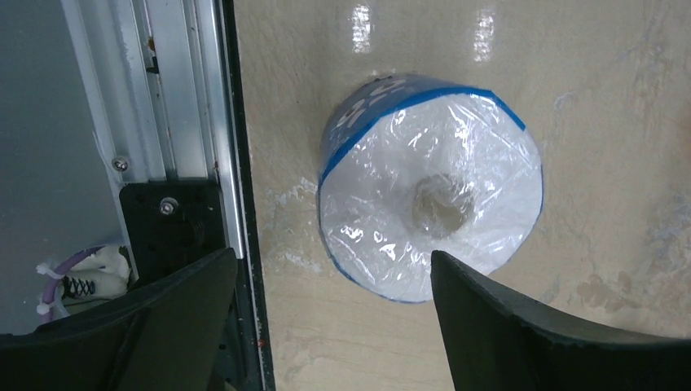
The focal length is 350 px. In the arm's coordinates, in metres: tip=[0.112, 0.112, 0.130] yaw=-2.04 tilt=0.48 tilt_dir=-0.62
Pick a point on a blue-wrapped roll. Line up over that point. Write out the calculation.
Blue-wrapped roll: pixel (432, 195)
Going straight down, the gripper lands at: (330, 232)
Offset right in the image ≈ 0.048 m
Offset up in the image ≈ 0.019 m
Image right, in the arm's axes = (cos(yaw), sin(yaw)) = (cos(-2.04), sin(-2.04)) = (-0.452, -0.892)
Image up, in the arm's axes = (-sin(yaw), cos(yaw)) = (0.892, -0.452)
Move = offset right * image right + offset up * image up = 0.048 * (-0.452, -0.892) + 0.019 * (0.892, -0.452) = (-0.005, -0.051) m
New position = tip + move = (0.112, 0.112) + (-0.005, -0.051) = (0.107, 0.061) m
Length of the move = sqrt((-0.005)^2 + (-0.051)^2) = 0.051 m
Lined up to begin with (within 0.02 m)? 0.051 >= 0.02, so no
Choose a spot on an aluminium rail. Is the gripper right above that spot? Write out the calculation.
Aluminium rail: pixel (184, 123)
Going straight down, the gripper lands at: (330, 232)
Offset right in the image ≈ -0.098 m
Offset up in the image ≈ 0.036 m
Image right, in the arm's axes = (cos(yaw), sin(yaw)) = (cos(-2.04), sin(-2.04)) = (-0.452, -0.892)
Image up, in the arm's axes = (-sin(yaw), cos(yaw)) = (0.892, -0.452)
Move = offset right * image right + offset up * image up = -0.098 * (-0.452, -0.892) + 0.036 * (0.892, -0.452) = (0.076, 0.071) m
New position = tip + move = (0.112, 0.112) + (0.076, 0.071) = (0.188, 0.183) m
Length of the move = sqrt(0.076^2 + 0.071^2) = 0.104 m
Lined up (within 0.02 m)? 0.104 >= 0.02, so no
